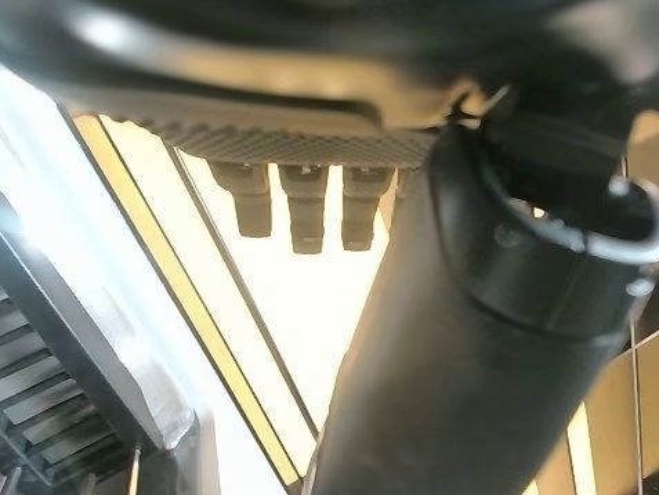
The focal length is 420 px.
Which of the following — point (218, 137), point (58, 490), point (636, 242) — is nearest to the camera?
point (636, 242)

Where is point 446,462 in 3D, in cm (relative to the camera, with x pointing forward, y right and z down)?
(6.6, 1.9, 3.5)

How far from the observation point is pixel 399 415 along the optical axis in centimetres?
6.5

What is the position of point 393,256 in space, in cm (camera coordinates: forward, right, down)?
(6.3, 1.0, 0.1)

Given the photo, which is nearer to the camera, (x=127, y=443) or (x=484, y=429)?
(x=484, y=429)

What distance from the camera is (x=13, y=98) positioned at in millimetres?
303

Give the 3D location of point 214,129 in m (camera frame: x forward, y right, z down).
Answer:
(0.069, -0.018, -0.018)

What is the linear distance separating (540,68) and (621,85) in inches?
0.43

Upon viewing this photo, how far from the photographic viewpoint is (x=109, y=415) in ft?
1.044

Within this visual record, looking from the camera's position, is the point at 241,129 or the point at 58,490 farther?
the point at 58,490

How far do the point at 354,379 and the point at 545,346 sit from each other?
31 millimetres

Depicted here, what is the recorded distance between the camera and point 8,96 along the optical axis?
301 mm

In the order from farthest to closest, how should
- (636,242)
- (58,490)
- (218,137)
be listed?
(58,490) → (218,137) → (636,242)

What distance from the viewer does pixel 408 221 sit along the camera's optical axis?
60 millimetres

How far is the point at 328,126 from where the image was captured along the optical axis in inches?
2.50

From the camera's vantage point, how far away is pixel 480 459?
0.209ft

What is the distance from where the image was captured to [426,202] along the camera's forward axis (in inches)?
2.25

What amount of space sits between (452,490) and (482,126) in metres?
0.059

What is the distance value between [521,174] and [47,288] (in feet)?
1.058

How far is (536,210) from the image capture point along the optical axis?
53 mm

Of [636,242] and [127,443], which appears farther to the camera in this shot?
[127,443]

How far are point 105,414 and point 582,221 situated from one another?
1.155 feet

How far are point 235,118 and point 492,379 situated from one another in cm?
5.2
